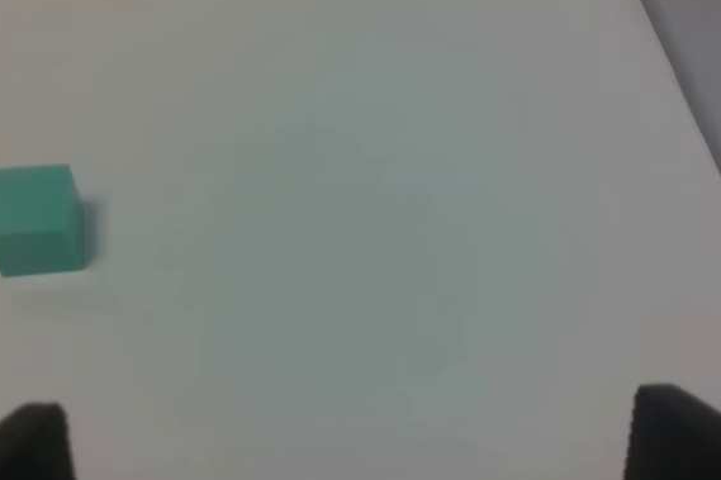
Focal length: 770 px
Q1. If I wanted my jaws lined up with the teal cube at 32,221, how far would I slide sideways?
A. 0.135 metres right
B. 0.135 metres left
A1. B

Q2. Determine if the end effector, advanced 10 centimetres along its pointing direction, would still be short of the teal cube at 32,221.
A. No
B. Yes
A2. B

